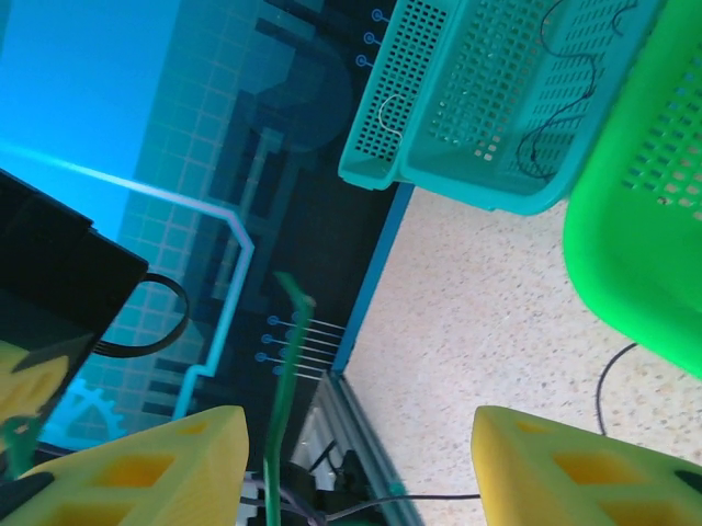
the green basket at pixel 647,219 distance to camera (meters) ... 0.23
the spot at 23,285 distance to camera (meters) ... 0.14
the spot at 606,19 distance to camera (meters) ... 0.38
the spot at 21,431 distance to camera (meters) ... 0.12
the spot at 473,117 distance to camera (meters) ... 0.46
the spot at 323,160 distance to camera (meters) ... 0.72
